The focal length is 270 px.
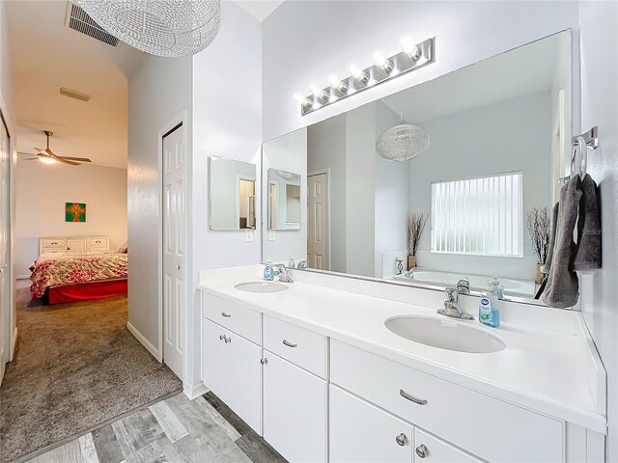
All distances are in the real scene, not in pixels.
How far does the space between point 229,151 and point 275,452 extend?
1.98m

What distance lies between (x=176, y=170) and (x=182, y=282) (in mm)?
907

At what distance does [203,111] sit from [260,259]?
1.23 meters

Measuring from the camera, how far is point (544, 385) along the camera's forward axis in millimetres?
709

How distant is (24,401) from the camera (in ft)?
6.20

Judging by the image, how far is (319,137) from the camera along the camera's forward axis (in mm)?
1966

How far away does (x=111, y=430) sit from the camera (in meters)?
1.63

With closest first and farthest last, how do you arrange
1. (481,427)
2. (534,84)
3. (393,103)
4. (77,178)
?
(481,427), (534,84), (393,103), (77,178)

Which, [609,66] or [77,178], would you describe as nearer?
[609,66]

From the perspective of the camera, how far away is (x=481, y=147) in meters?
1.31

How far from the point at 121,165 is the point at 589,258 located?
364 inches

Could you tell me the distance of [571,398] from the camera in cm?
65

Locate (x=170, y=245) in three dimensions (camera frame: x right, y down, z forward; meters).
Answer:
(-1.17, 0.12, 2.30)

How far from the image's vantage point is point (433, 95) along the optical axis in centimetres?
141

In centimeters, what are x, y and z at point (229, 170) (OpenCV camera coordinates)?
(-62, -48, 211)

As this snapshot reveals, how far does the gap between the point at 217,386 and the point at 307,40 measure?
2.49 m

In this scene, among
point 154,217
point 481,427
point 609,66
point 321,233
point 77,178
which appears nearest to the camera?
point 609,66

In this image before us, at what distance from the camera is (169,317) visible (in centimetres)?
232

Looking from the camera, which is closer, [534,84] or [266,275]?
[534,84]

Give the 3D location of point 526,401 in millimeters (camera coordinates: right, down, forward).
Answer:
(543, 425, 678)

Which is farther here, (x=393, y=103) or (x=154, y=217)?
(x=154, y=217)

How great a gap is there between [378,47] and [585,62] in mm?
1008

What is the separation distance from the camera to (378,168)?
5.45ft
